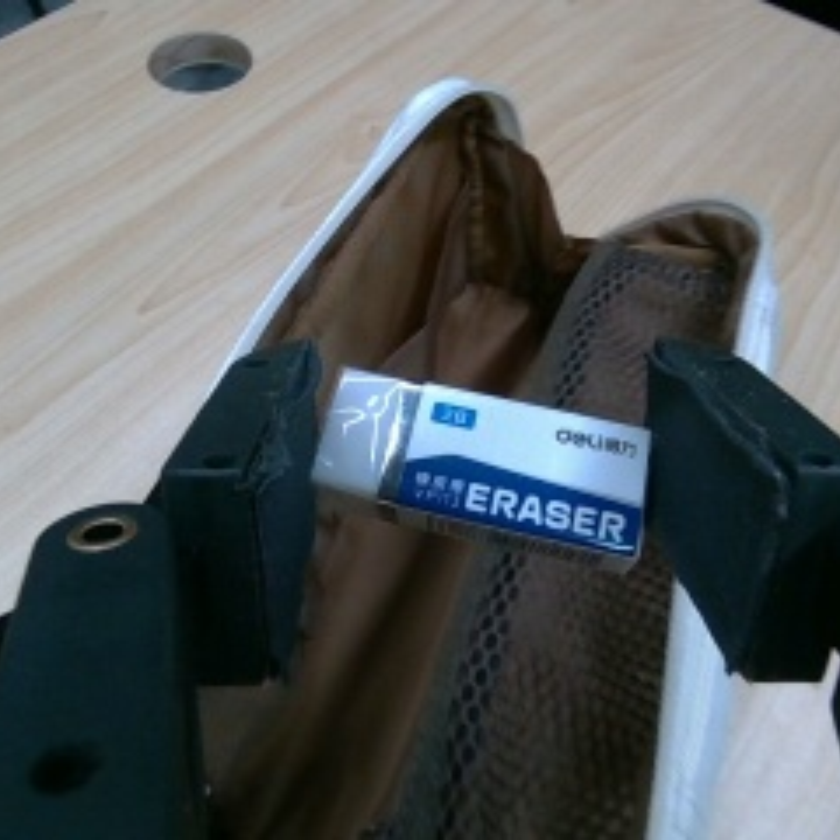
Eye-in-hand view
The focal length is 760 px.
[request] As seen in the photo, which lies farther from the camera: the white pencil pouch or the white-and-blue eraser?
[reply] the white pencil pouch
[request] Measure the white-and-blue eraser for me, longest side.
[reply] 1.7in
